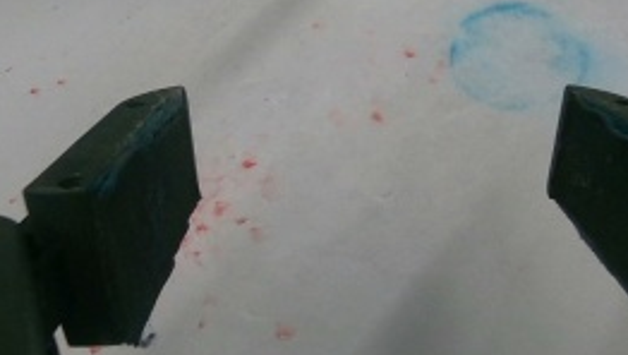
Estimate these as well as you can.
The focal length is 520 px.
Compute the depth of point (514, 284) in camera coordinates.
It's 13.6 cm away.

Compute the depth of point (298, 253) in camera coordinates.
It's 15.7 cm away.

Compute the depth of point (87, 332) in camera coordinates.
It's 8.2 cm away.

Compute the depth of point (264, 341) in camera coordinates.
It's 14.6 cm away.

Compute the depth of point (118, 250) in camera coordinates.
It's 7.9 cm away.

